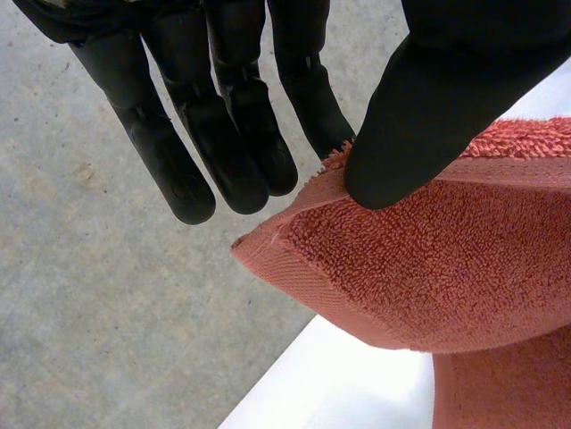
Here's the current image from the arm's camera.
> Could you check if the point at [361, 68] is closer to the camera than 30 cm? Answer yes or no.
No.
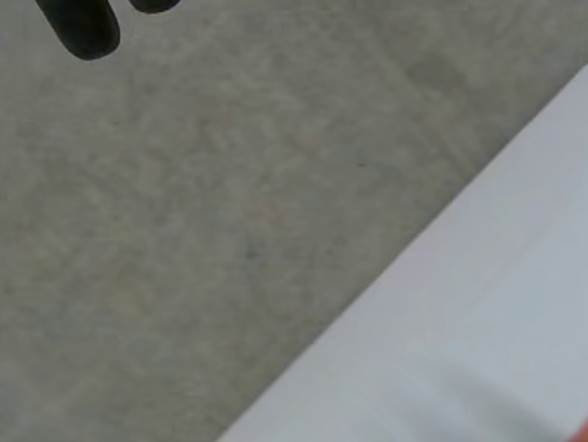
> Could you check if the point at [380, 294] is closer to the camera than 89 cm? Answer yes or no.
Yes.
